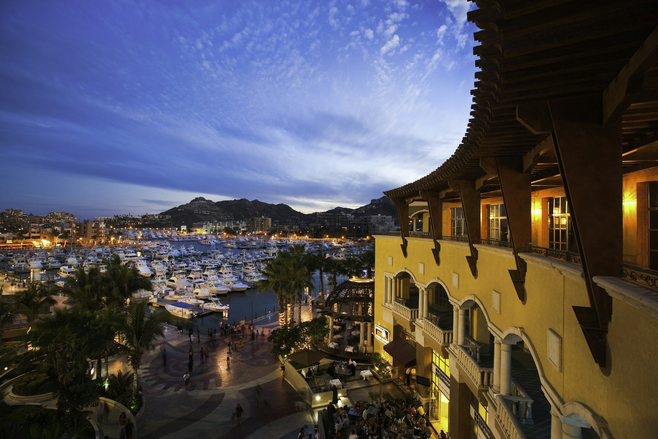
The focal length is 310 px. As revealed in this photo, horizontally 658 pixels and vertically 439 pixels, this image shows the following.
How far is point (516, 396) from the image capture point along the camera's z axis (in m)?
9.39

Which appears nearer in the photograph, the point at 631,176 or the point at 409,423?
the point at 631,176

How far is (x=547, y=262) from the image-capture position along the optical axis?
22.7 ft

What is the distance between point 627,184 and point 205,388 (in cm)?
2275

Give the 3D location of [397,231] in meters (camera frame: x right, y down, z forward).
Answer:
(5.35, 0.94, 24.39)

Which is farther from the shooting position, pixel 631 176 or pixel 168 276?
pixel 168 276

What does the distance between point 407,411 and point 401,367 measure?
4103mm

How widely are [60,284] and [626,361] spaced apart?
202ft

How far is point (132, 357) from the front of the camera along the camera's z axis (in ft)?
58.0

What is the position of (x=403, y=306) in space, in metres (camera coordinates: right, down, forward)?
(4.63, 5.40, 19.62)

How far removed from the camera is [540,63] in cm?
439

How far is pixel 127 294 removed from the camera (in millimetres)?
25641

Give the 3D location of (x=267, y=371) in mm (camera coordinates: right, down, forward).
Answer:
(-4354, 10790, 22422)

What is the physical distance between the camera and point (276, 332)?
2361cm

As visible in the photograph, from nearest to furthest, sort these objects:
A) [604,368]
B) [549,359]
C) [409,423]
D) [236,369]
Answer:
1. [604,368]
2. [549,359]
3. [409,423]
4. [236,369]

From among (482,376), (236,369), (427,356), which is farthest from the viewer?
(236,369)

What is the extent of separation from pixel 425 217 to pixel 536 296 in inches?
757

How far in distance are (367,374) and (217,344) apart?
1444 centimetres

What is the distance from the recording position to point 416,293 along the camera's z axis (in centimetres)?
2533

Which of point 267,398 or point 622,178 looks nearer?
point 622,178

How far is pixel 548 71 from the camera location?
15.2 feet

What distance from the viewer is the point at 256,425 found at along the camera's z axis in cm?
1589

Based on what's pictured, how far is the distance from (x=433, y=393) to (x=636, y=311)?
15.7m
